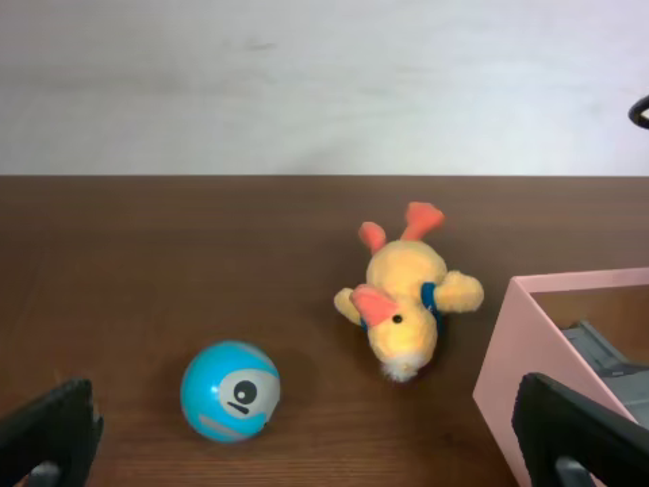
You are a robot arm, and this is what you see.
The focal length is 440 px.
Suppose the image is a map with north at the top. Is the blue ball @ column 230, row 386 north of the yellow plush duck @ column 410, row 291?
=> No
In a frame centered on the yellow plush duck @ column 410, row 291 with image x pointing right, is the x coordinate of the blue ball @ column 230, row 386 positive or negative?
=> Negative
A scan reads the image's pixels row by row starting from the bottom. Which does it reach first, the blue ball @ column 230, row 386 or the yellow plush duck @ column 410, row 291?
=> The blue ball
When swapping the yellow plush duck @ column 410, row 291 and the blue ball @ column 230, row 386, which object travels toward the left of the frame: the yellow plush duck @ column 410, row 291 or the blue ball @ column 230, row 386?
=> The yellow plush duck
